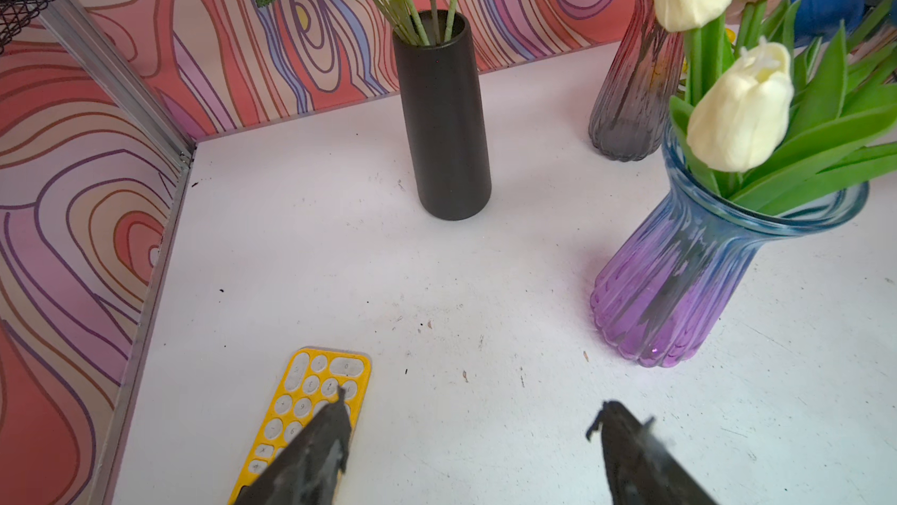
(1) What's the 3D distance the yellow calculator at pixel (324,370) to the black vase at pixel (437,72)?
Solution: 292 mm
